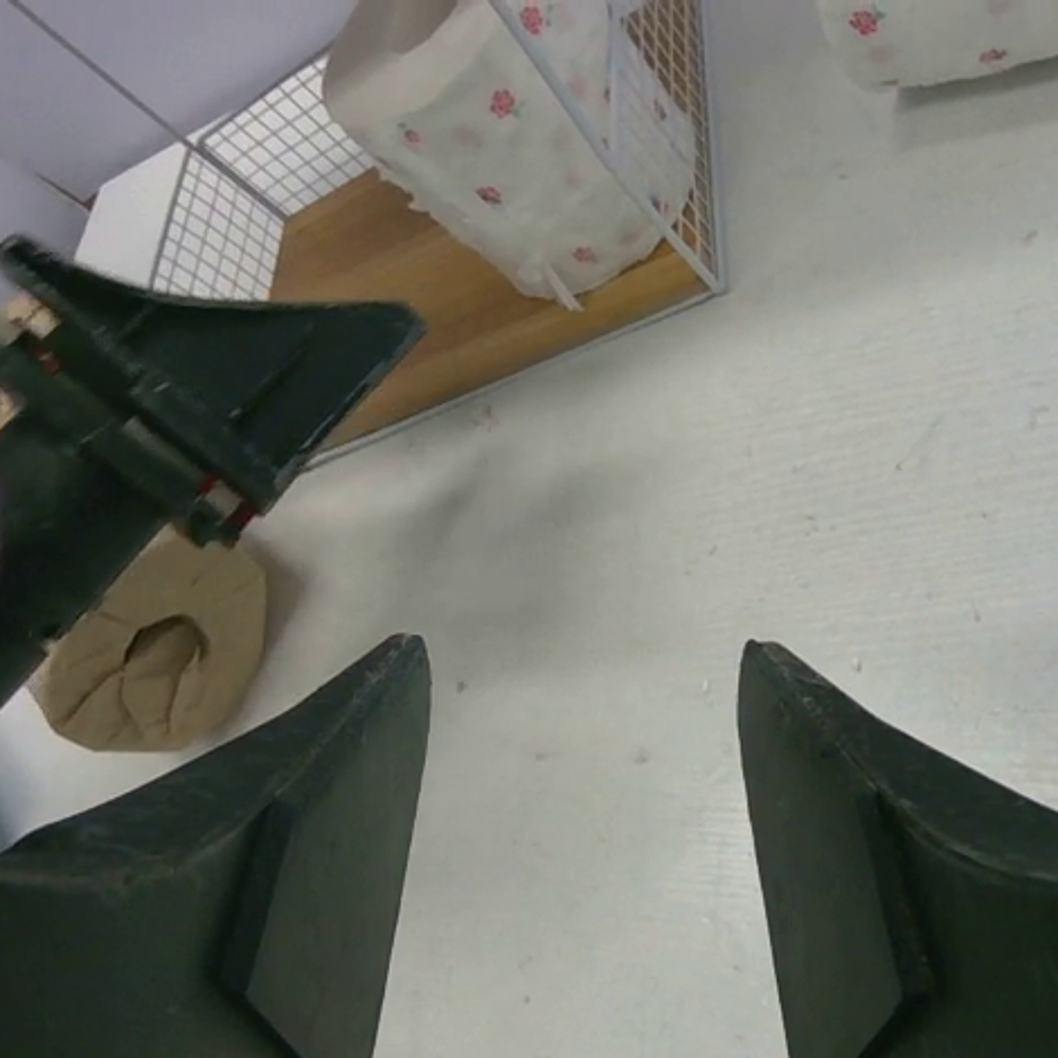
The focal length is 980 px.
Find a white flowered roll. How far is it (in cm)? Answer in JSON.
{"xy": [928, 55], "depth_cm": 33.2}
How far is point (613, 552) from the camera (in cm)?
38.2
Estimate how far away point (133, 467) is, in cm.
28.3
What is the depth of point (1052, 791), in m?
0.26
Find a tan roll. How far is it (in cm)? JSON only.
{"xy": [140, 685], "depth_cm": 43.4}
